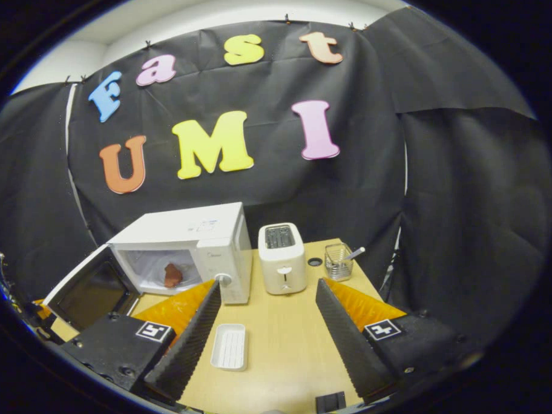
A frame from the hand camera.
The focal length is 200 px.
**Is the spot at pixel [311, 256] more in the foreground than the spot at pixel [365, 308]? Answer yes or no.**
no

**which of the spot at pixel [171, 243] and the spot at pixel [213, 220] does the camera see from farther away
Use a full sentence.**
Between the spot at pixel [213, 220] and the spot at pixel [171, 243], the one that lies farther from the camera is the spot at pixel [213, 220].

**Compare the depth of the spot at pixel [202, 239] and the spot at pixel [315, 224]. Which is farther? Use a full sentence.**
Of the two, the spot at pixel [202, 239] and the spot at pixel [315, 224], the farther is the spot at pixel [315, 224].

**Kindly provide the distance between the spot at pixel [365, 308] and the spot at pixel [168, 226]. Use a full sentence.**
Measured in 3D, the distance from the spot at pixel [365, 308] to the spot at pixel [168, 226] is 570 mm.

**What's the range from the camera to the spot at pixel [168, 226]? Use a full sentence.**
The spot at pixel [168, 226] is at a depth of 515 mm.

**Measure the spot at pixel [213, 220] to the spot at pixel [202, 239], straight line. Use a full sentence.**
The segment joining the spot at pixel [213, 220] and the spot at pixel [202, 239] has a length of 117 mm.

